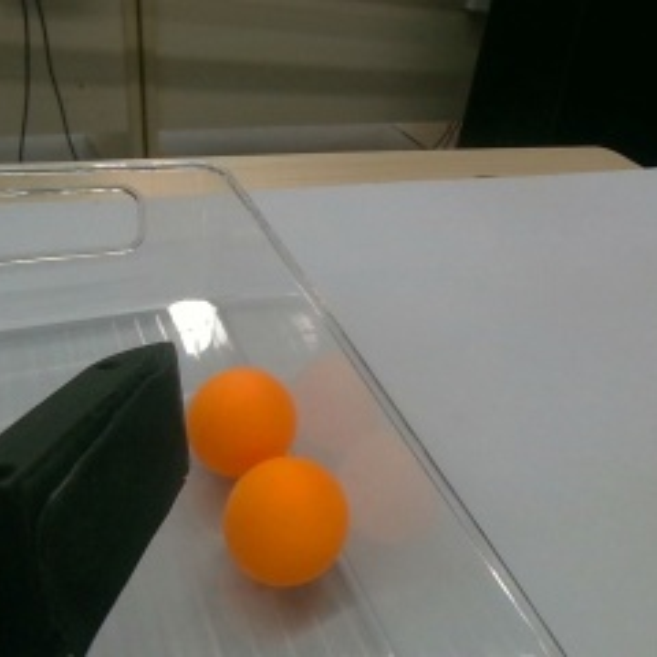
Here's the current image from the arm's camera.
> Teleop here, how wide is the orange ball at (286, 510) so I can set the jaws? Roughly is fine.
0.04 meters.
